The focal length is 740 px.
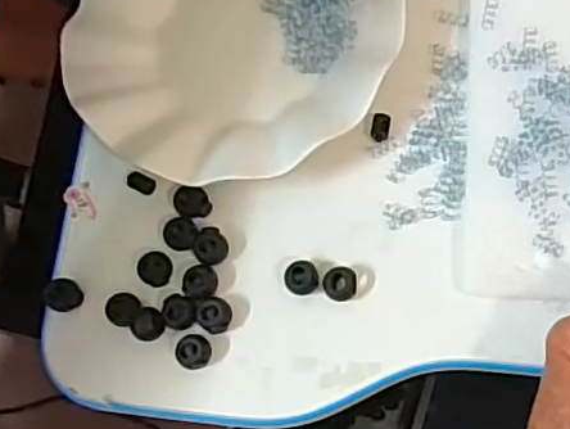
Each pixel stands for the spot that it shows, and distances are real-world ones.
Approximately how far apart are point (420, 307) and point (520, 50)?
0.477ft

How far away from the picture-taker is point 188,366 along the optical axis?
39.3 cm

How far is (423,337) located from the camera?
371 mm

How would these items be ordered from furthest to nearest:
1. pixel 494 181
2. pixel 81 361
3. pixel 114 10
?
1. pixel 114 10
2. pixel 81 361
3. pixel 494 181

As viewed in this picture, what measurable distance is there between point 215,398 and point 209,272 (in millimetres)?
66

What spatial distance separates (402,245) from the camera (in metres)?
0.385

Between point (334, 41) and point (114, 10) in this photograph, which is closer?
point (334, 41)

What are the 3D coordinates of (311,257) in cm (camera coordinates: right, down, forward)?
(1.4, 2.3, 39.4)

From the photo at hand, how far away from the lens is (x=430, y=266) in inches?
14.94

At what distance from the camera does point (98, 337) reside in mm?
416

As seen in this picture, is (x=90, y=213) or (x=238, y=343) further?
(x=90, y=213)

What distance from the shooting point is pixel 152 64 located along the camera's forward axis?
44.7 centimetres

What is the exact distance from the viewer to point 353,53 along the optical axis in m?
0.411

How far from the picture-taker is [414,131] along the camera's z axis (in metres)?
0.401

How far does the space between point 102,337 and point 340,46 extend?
20.2 cm

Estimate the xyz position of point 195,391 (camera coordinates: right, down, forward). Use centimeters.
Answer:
(-4.6, 9.2, 39.0)

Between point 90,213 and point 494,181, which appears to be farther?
point 90,213

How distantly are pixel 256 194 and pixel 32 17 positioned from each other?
29.9 cm

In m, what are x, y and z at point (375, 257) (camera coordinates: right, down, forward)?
(0.048, 0.023, 0.388)

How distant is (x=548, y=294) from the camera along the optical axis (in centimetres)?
35.6

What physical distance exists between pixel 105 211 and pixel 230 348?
109mm

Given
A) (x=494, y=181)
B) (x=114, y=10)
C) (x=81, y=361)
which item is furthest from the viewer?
(x=114, y=10)

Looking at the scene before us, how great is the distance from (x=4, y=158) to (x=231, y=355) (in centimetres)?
30.7
